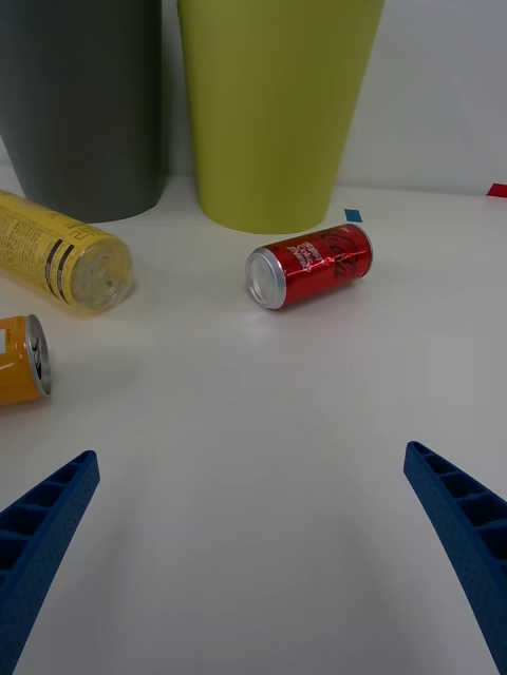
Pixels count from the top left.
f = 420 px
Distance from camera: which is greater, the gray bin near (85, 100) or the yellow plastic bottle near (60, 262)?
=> the gray bin
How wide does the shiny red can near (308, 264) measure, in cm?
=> approximately 5.1 centimetres
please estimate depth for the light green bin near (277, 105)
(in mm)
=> approximately 369 millimetres
